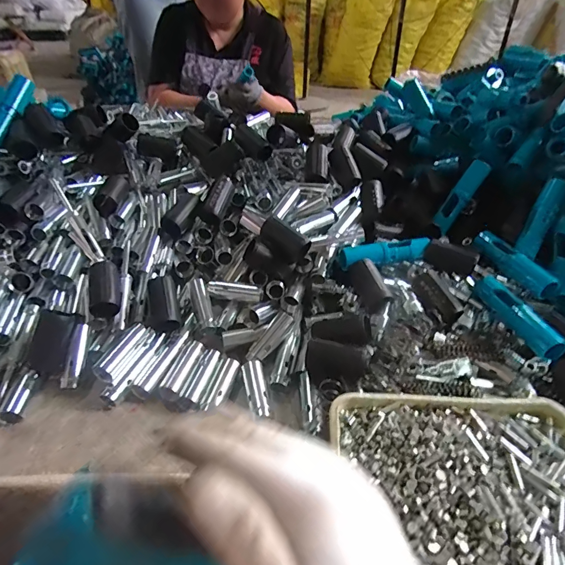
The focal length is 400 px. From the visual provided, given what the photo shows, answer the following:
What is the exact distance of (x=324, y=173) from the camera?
1.918 feet

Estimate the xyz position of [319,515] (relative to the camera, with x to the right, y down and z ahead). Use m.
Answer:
(0.015, 0.091, 0.155)

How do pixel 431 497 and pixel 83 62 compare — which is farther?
pixel 83 62

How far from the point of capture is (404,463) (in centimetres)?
30.5

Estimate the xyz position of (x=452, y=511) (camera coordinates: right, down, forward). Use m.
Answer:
(0.120, 0.162, 0.280)

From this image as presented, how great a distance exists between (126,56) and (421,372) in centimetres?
237.9

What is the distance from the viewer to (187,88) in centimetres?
132.9

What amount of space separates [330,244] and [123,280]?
26.8cm

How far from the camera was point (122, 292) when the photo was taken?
0.482 metres

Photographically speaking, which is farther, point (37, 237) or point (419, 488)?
point (37, 237)

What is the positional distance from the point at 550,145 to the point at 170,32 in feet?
4.043

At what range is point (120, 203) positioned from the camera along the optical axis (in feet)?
1.851

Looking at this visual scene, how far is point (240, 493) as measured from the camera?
0.158 m

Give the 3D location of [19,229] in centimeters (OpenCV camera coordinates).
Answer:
(-35.2, -7.0, 52.9)

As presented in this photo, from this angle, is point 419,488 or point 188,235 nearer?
point 419,488

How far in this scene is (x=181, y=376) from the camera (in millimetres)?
432

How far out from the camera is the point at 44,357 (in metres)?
0.433

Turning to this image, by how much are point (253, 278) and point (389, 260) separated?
0.177 metres

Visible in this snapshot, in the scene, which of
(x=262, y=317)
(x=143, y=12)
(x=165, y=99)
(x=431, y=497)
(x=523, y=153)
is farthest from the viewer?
(x=143, y=12)

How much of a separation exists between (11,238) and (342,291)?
44.7 cm

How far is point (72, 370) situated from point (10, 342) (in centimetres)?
9.4

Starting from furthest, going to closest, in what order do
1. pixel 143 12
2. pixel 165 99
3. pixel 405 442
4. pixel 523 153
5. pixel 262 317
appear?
1. pixel 143 12
2. pixel 165 99
3. pixel 523 153
4. pixel 262 317
5. pixel 405 442

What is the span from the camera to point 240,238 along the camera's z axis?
561 mm
